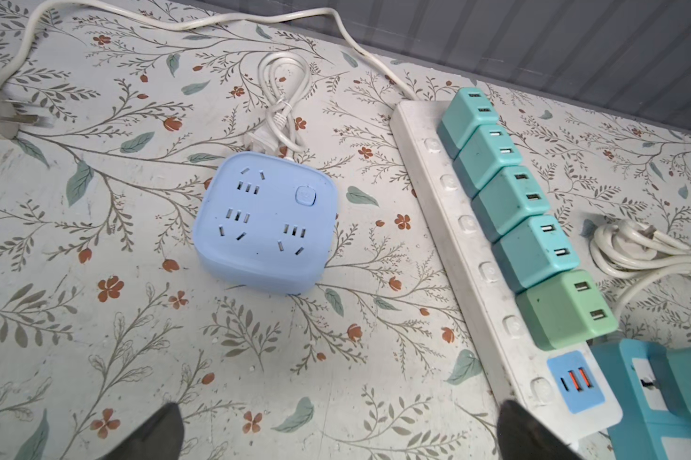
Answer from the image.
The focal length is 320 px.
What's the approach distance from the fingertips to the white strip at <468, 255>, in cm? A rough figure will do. roughly 16 centimeters
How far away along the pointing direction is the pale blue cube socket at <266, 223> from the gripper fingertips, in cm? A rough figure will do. roughly 15 centimeters
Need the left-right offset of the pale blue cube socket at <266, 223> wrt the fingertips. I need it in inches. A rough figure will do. 2 inches left
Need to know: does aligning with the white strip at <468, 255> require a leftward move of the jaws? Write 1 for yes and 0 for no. 0
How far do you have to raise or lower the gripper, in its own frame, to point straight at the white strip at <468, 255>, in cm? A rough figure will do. 4 centimeters down
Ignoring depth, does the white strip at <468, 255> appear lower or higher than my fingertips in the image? higher
